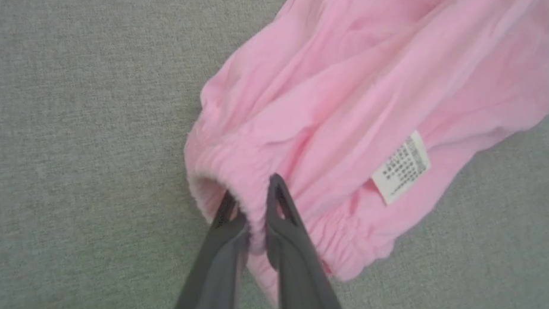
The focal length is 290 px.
Question: is the surface at x=80, y=61 more distant from the lens than the surface at x=9, y=184
(Y/N)
Answer: Y

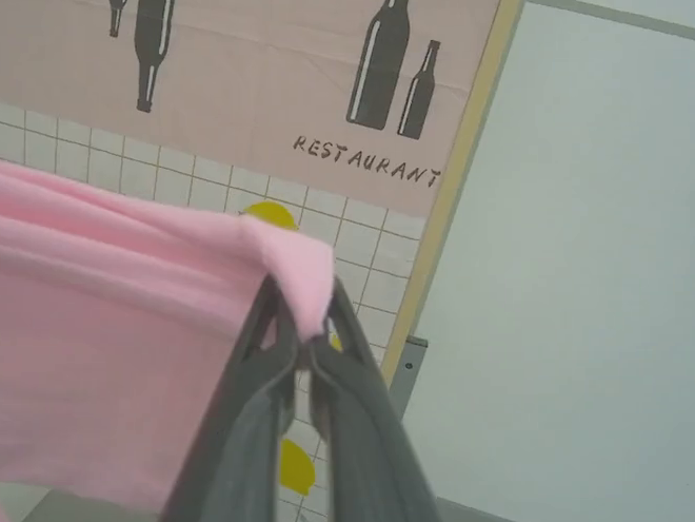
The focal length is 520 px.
Question: is the surface at x=296, y=66 more distant from the lens than the surface at x=541, y=286
(Y/N)
Answer: N

